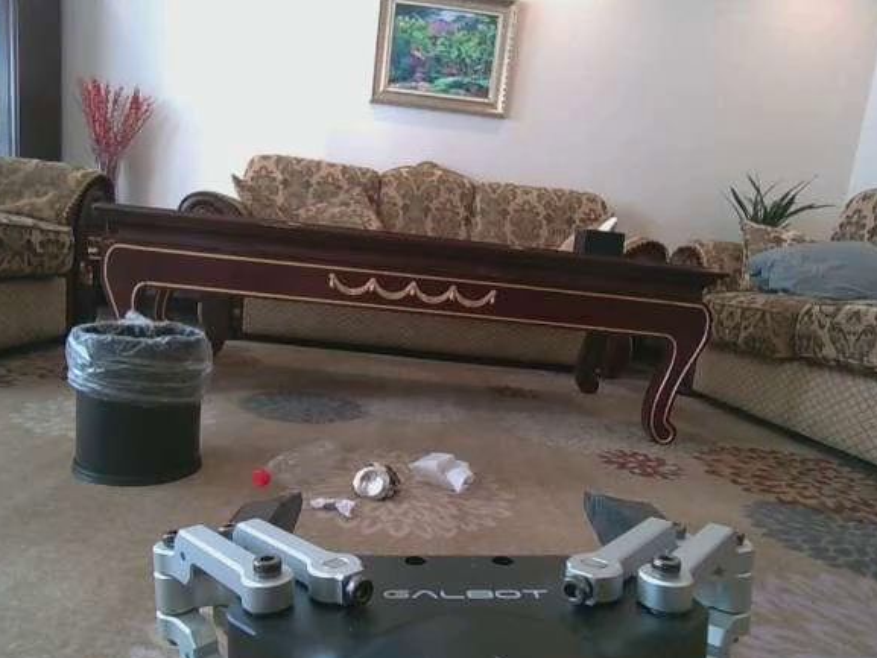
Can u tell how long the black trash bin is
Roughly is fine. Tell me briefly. 0.3 m.
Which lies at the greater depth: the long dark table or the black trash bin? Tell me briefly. The long dark table is further.
